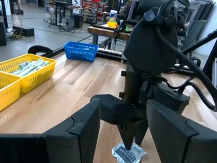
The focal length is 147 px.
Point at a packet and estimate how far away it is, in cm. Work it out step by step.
Position in the image: (126, 153)
Edge pixels: (111, 152), (145, 152)
Span in the image = 145 - 111 = 34 px
Physical span ~ 6.6 cm
Depth = focal length * physical span / span in the image = 147 * 6.6 / 34 = 28.5 cm
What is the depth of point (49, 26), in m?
4.749
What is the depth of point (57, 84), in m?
0.469
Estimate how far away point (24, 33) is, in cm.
384.8
